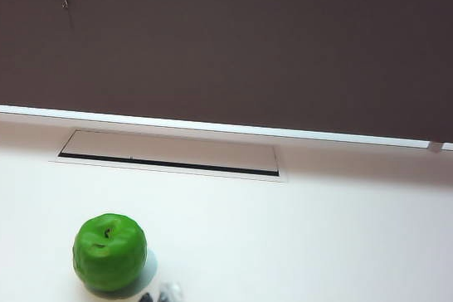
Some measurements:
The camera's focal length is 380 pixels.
Can the hand, opened 5 centimetres, get around the green apple at pixel [110, 252]?

No

how far away is the green apple at pixel [110, 252] from the camera in this shot
[centimetres] No need to be exact. Say it as you would aloud.

Thirty-eight centimetres

